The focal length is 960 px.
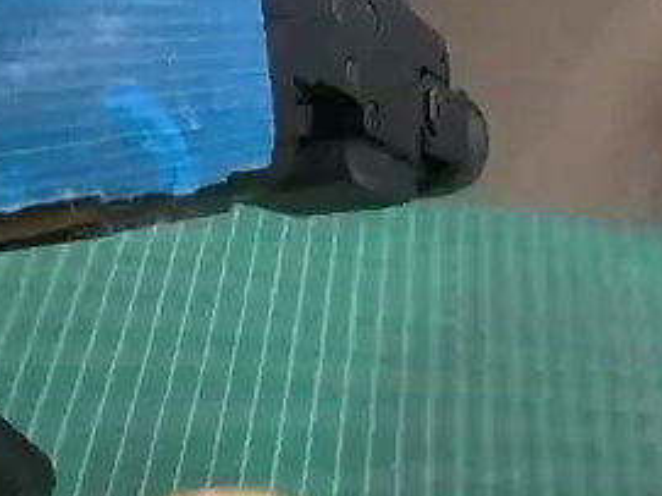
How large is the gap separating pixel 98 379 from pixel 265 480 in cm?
6.6

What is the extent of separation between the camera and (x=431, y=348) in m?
0.342

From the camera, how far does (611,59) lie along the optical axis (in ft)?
5.976

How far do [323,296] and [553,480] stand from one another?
10.3cm

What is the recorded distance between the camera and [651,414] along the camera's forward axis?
0.334 m

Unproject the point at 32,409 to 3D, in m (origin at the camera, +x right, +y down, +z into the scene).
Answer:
(-0.096, 0.052, 0.302)

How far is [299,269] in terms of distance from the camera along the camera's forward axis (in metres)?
0.360

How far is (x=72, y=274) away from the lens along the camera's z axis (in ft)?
1.128

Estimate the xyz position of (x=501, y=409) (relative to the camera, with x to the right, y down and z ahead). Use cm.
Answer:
(5.8, 5.5, 32.7)

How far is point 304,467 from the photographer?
0.301 m

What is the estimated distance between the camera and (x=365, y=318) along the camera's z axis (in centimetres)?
34.7

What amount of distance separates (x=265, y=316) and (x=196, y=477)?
0.231 feet

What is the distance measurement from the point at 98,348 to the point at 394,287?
11.1cm

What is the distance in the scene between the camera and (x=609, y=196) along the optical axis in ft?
5.081

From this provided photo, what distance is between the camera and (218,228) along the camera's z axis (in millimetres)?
369

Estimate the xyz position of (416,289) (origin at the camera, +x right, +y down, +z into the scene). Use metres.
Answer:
(0.032, 0.016, 0.361)

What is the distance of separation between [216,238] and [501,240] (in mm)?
113

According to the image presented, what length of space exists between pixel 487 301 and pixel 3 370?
0.575ft
